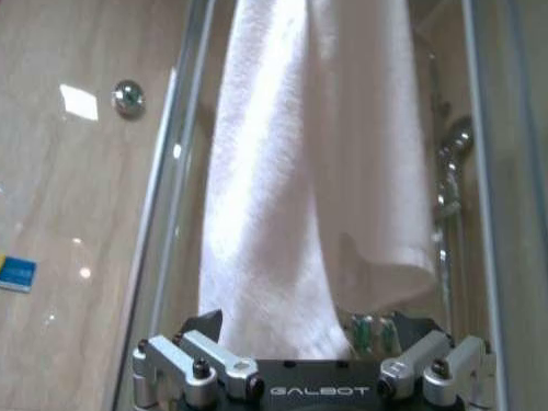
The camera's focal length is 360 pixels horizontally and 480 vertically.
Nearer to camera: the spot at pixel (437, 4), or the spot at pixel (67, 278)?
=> Pretty sure it's the spot at pixel (67, 278).
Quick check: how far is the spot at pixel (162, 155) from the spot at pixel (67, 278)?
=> About 45.7 cm, straight-line.
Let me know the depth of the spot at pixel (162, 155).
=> 76.2 cm, roughly.
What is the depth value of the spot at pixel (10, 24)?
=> That's 109.2 cm.
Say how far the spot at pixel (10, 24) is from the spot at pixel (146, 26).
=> 38.2 cm or so.
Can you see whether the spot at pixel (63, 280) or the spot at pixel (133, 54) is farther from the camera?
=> The spot at pixel (133, 54) is the farther one.
